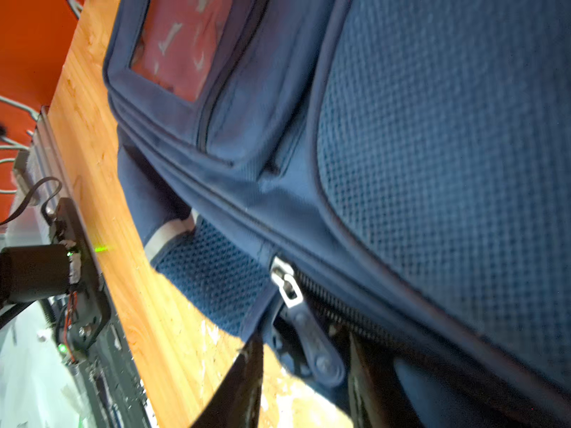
(1) does the bag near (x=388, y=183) fall within 3.7 in of gripper tips
Solution: Yes.
(2) The metal zip slider near (x=326, y=364) closer than 0.9 in to the fingertips?
Solution: Yes.
